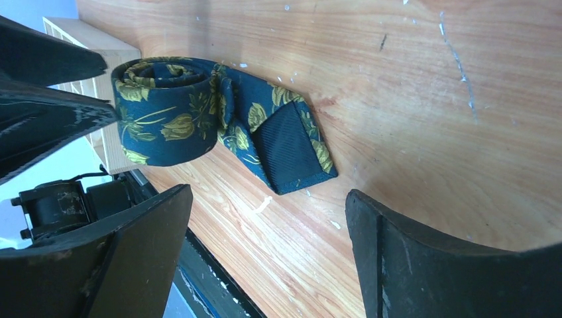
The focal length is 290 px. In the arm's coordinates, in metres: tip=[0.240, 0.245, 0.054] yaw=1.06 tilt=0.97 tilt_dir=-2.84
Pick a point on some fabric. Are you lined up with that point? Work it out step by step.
Fabric: pixel (192, 103)
Spot straight below the gripper: (309, 176)
Offset right in the picture ≈ -0.060 m
Offset up in the picture ≈ 0.043 m
Picture right, in the arm's axes = (cos(yaw), sin(yaw)) = (cos(1.06), sin(1.06)) = (0.489, 0.872)
Picture up, in the arm's axes = (-sin(yaw), cos(yaw)) = (-0.872, 0.489)
Move = offset right × picture right + offset up × picture up = -0.060 × (0.489, 0.872) + 0.043 × (-0.872, 0.489) = (-0.067, -0.031) m
Target = tip + move = (0.240, 0.245) + (-0.067, -0.031) = (0.173, 0.214) m
Length of the move = √((-0.067)² + (-0.031)²) = 0.074 m
Lined up (within 0.02 m)? 0.074 ≥ 0.02, so no
